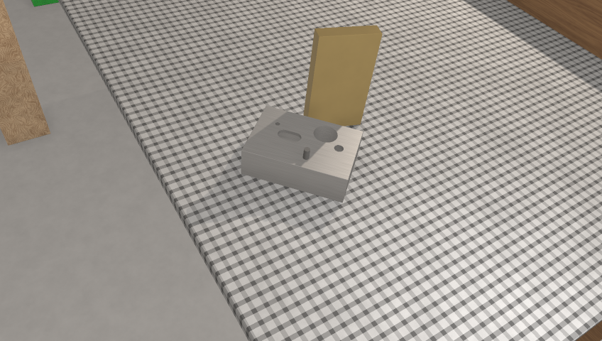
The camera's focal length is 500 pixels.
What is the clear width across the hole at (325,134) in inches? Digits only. 1.7
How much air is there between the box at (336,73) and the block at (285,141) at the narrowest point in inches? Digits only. 1.1
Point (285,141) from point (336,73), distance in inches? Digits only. 6.2
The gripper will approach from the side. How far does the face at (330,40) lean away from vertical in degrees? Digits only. 2
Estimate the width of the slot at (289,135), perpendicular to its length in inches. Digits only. 0.9
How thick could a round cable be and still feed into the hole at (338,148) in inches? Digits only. 0.7
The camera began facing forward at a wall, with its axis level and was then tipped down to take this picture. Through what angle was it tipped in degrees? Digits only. 46
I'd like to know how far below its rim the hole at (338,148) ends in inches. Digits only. 0.3
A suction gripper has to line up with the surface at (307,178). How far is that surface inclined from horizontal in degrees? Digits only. 90
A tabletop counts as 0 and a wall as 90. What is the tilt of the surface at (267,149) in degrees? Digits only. 0
